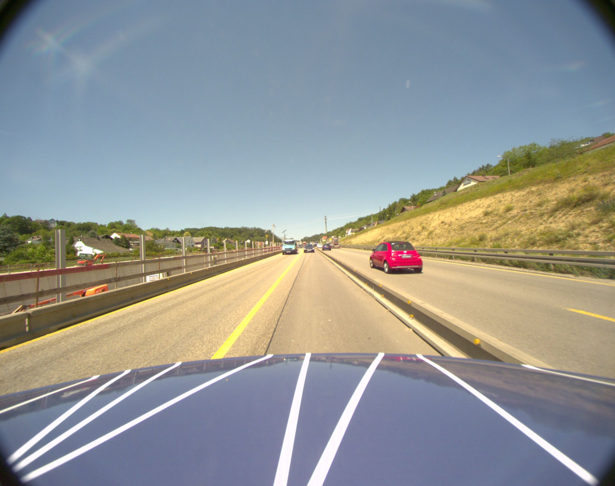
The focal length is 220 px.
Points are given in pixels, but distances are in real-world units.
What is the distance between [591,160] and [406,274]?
900 inches

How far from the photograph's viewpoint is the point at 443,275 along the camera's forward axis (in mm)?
9599

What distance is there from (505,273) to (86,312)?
14.4 meters

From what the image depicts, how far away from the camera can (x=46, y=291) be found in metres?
26.7

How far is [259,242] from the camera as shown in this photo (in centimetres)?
5031

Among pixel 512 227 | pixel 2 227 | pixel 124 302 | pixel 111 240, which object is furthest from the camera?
pixel 111 240

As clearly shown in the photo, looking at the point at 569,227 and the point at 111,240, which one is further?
the point at 111,240

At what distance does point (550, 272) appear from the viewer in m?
8.89

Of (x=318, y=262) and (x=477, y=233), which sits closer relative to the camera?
(x=318, y=262)

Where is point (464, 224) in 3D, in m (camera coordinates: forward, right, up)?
(23.92, 17.27, 2.26)

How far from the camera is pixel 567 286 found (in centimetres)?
681

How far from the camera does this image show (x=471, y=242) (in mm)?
18750

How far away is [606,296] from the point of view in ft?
18.6

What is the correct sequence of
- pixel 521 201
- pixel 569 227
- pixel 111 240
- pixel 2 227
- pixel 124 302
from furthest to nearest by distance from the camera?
pixel 111 240, pixel 2 227, pixel 521 201, pixel 569 227, pixel 124 302

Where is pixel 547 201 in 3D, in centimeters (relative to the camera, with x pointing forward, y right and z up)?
(1696, 1872, 342)

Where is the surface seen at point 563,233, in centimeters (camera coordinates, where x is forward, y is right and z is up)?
(1231, 1453, 68)

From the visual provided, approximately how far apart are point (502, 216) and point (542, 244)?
7.78 meters

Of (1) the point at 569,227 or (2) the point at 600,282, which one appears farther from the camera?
(1) the point at 569,227

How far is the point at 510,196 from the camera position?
22491 mm

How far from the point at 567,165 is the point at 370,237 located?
38364 millimetres

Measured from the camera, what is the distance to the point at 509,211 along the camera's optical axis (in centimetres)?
1969

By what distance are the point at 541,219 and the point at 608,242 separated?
599 centimetres

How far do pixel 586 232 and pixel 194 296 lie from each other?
64.4 feet
